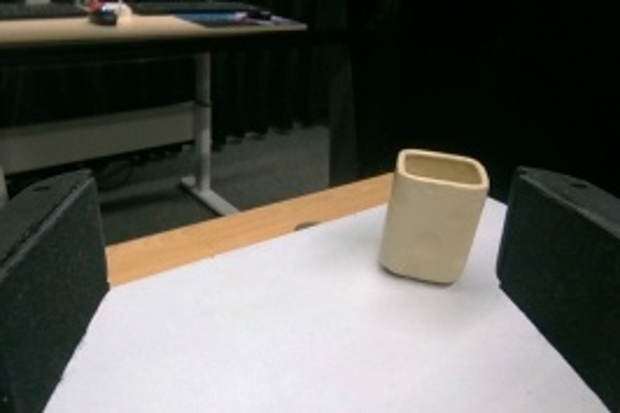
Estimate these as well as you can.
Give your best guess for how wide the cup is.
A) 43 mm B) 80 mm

B) 80 mm

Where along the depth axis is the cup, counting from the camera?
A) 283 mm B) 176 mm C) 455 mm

C) 455 mm

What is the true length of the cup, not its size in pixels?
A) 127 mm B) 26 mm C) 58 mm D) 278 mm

A) 127 mm

